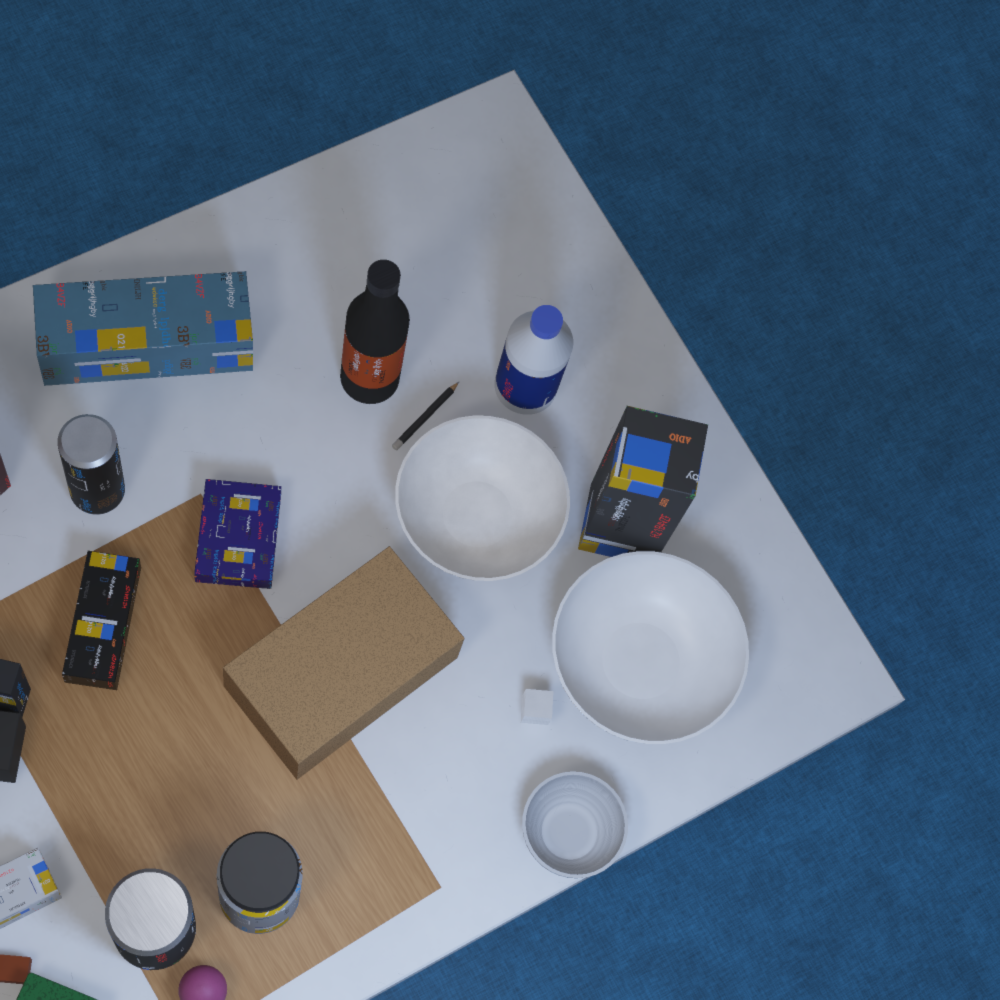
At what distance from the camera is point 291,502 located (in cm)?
193.7

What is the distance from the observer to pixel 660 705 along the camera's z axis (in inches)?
74.98

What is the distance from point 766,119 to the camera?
10.457 ft

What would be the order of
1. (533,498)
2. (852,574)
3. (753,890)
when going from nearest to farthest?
1. (533,498)
2. (753,890)
3. (852,574)

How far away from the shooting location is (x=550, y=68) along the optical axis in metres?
3.172

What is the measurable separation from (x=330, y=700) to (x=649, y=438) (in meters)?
0.374

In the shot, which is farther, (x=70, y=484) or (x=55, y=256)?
(x=55, y=256)

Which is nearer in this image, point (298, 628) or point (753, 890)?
point (298, 628)

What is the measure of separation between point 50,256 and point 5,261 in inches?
2.60

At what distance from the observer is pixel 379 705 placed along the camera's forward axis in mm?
1818

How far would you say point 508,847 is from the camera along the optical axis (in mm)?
1846

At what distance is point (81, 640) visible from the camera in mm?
1834

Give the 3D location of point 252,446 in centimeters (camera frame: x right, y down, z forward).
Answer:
(-24.4, -5.3, 195.2)

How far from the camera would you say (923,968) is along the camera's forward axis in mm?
2748

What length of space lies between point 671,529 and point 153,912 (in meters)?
0.584

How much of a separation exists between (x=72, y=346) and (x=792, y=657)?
0.759 metres

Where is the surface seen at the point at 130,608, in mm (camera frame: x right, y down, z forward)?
(-347, 102, 1856)
